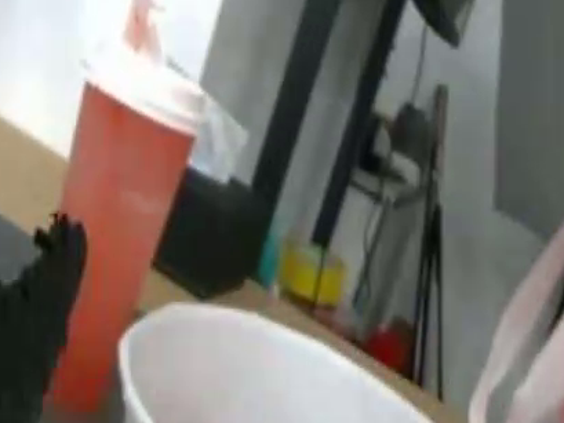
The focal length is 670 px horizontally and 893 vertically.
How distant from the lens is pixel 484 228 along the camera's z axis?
112.45 inches

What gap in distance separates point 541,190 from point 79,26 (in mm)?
1262

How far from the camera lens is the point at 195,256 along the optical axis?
768 millimetres

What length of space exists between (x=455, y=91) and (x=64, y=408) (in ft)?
8.534

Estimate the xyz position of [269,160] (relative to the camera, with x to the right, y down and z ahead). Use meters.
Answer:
(-0.018, -0.059, 1.039)

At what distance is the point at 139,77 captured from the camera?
1.417ft

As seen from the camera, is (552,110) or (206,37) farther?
(552,110)

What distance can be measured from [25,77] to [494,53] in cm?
223.6

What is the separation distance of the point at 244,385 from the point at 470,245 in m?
2.556

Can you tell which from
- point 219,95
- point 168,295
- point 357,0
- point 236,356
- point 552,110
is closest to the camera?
point 236,356

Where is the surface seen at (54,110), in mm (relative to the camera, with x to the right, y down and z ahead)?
(-335, -111, 1004)

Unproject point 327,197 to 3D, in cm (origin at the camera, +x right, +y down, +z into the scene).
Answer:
(10.6, -2.4, 153.9)

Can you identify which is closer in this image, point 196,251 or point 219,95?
point 196,251

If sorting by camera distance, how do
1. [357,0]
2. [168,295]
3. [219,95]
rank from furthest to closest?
[357,0]
[219,95]
[168,295]

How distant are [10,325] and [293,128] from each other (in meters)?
0.933

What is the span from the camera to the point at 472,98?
112.14 inches

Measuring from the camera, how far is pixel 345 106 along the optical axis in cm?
147.6

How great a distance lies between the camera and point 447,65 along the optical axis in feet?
9.443

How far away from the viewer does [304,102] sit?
1023mm

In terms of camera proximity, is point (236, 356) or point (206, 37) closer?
point (236, 356)

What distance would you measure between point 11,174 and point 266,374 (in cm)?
51.2

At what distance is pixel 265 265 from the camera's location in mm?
1175

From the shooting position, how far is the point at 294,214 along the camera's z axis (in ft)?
4.638
